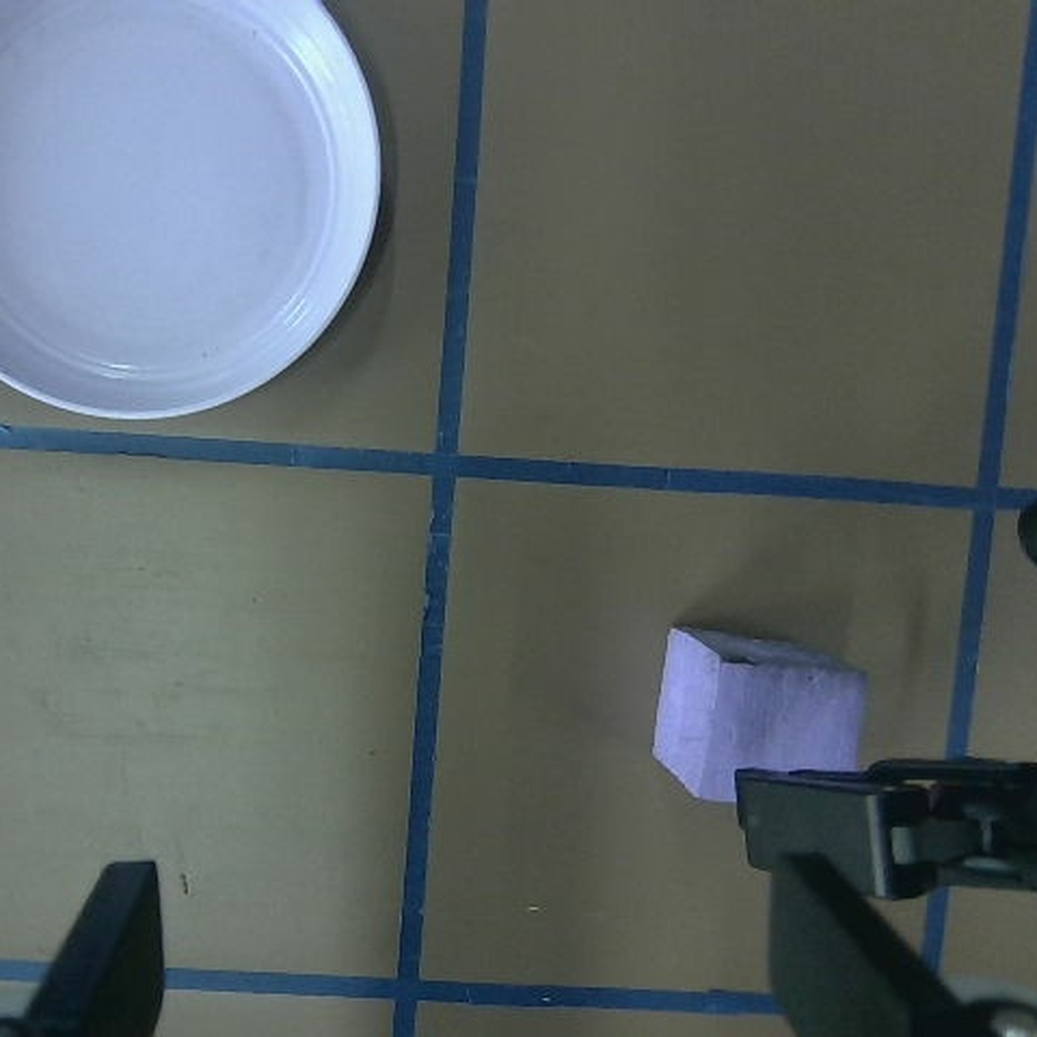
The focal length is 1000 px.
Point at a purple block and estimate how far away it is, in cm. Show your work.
Location: (746, 703)
Opposite edges: (660, 708), (859, 736)
Size in pixels = √((859 − 660)² + (736 − 708)²) = 201 px
Physical size ≈ 7.8 cm
Distance from the camera = focal length × physical size / size in pixels = 1000 × 7.8 / 201 = 38.8 cm
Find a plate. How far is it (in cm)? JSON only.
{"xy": [130, 184], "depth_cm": 41.8}
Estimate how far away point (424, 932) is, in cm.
44.9
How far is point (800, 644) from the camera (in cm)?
44.1
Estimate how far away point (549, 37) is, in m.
0.420
